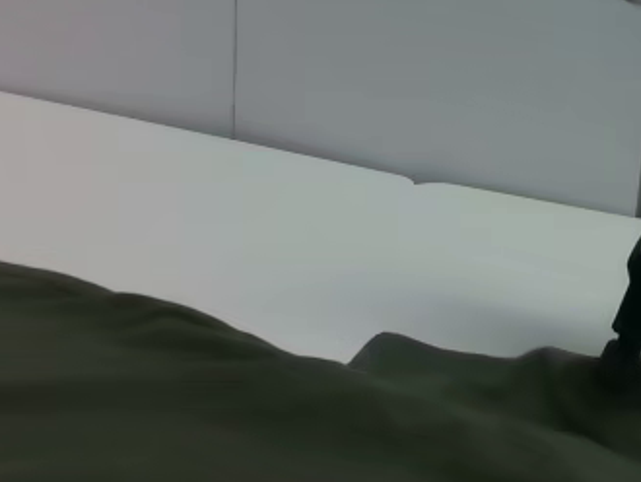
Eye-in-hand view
[request] Can you tell how far the surface at (181, 358) is from the camera (cm)? Answer in a sentence.
[reply] I'd say 60.0 cm.
[request] Give me the range from the camera to the sleeve near (585, 393). (in cm) Tell me briefly.
[reply] About 56.8 cm from the camera.
[request] Does the camera see the surface at (272, 401) at a greater distance than the surface at (305, 131)?
[reply] nope
